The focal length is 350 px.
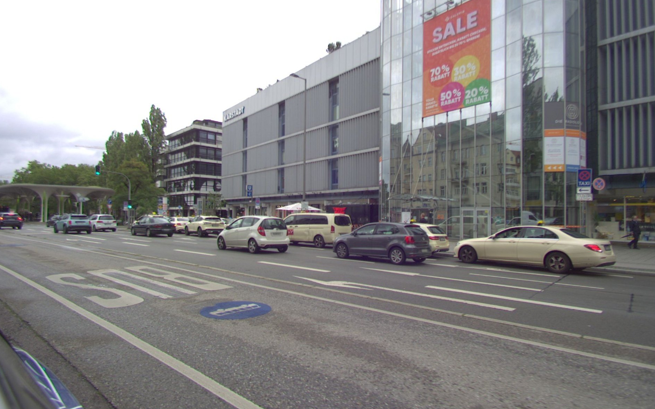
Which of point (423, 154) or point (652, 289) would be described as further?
point (423, 154)

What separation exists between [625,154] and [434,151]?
10768 millimetres

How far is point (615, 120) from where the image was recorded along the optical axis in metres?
21.8

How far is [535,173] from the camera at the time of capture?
19406 mm

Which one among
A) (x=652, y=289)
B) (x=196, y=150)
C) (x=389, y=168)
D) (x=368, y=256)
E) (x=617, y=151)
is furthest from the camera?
(x=196, y=150)

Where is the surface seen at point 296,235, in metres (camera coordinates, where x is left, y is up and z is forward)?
(1.29, -1.26, 14.55)

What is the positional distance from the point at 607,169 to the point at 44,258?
1144 inches

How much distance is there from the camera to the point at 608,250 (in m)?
10.2

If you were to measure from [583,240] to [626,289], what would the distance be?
8.48 feet

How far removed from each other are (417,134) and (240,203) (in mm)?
41227

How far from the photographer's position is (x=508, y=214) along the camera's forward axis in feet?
67.7

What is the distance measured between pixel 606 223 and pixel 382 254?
20.3 m

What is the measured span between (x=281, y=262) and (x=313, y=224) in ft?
22.2

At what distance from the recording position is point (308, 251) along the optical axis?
1780cm

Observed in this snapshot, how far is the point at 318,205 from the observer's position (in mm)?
45390

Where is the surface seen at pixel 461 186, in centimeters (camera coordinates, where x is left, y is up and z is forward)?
(-916, 121, 2396)

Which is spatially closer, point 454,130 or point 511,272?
point 511,272

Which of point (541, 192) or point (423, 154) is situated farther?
point (423, 154)

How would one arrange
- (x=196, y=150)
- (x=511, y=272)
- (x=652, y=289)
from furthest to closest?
1. (x=196, y=150)
2. (x=511, y=272)
3. (x=652, y=289)

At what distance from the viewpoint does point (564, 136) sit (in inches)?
748

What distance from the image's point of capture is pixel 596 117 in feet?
71.9

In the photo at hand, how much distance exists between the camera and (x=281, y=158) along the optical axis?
50848 mm

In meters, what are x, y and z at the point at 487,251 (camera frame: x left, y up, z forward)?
(-5.65, -1.62, 12.35)
